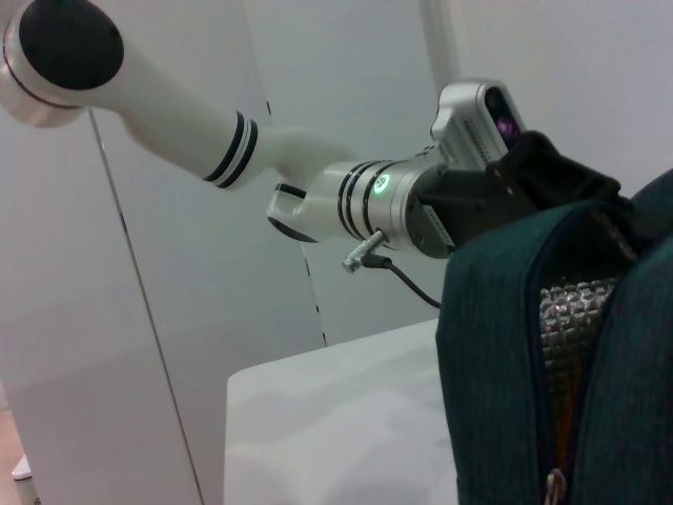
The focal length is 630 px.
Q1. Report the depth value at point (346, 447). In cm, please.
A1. 48.4 cm

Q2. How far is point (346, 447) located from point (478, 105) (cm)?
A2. 26.7 cm

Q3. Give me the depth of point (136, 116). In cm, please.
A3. 43.1 cm

